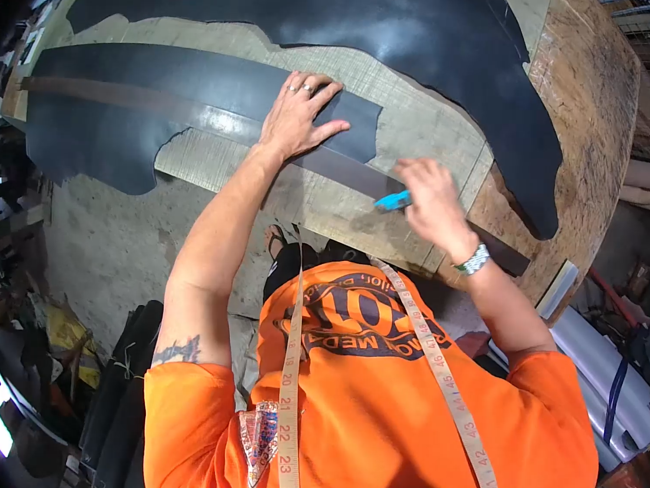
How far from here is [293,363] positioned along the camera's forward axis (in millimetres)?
220

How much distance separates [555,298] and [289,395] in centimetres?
76.2

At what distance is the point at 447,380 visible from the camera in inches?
7.40

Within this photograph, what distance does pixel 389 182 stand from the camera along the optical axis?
0.452 m

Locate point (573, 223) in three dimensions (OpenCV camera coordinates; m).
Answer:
(0.677, -0.068, 0.495)

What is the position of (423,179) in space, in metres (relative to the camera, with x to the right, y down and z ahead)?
(0.142, -0.096, 0.363)

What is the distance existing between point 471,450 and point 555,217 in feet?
2.102

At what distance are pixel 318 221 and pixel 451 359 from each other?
32.7cm

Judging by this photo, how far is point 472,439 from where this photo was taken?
13.1cm

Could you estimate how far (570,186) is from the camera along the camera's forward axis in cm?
46.3

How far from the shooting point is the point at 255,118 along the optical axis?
415mm

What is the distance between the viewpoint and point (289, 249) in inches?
55.21

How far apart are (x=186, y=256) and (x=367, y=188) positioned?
31.1cm

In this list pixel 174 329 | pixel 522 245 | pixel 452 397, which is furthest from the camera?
pixel 522 245

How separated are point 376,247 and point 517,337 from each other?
0.970 ft

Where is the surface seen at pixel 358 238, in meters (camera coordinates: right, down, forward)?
(0.062, -0.011, 0.487)

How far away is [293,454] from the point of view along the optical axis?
140 millimetres

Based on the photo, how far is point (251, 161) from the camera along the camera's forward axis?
359mm

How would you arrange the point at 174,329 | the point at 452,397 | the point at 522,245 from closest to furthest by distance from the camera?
the point at 452,397
the point at 174,329
the point at 522,245

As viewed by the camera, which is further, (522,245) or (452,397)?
(522,245)

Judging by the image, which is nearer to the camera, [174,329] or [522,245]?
[174,329]

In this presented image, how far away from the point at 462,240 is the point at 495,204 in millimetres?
236
